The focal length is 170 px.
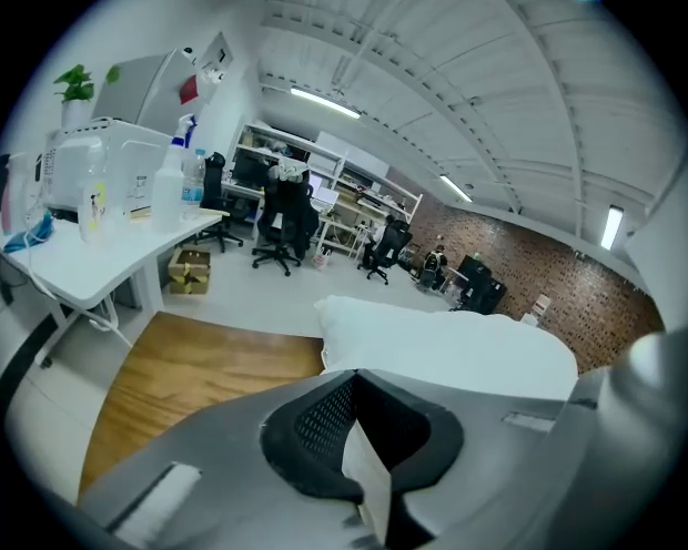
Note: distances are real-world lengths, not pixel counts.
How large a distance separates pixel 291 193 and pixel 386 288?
6.803 ft

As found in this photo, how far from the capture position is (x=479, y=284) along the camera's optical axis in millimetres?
2466

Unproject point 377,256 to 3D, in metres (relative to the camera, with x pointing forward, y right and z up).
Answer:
(2.757, 0.566, 0.309)

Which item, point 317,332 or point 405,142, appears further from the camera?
point 405,142

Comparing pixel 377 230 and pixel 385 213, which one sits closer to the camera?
pixel 377 230

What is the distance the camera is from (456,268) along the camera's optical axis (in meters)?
3.980

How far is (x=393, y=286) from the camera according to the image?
3.039 m

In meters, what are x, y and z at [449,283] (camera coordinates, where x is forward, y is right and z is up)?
(3.865, 2.729, -0.200)

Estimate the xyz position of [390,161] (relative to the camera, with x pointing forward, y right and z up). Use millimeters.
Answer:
(3481, 1073, 2720)

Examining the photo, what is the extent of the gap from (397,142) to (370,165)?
289.6cm

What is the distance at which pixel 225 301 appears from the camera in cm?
117.8

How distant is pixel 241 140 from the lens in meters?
2.227

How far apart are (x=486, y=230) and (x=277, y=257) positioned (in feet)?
15.339

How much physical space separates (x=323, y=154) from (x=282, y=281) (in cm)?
267.8

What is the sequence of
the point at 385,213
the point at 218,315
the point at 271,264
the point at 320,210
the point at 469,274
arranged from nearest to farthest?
the point at 218,315, the point at 271,264, the point at 320,210, the point at 469,274, the point at 385,213

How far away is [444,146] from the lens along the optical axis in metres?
2.434

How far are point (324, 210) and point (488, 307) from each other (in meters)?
3.614

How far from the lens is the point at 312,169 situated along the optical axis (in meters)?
2.704

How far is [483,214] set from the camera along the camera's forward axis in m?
3.475

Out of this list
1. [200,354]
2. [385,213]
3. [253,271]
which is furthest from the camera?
[385,213]

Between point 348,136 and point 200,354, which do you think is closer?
point 200,354

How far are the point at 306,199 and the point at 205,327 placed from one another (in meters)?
1.661

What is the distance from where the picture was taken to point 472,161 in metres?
2.341
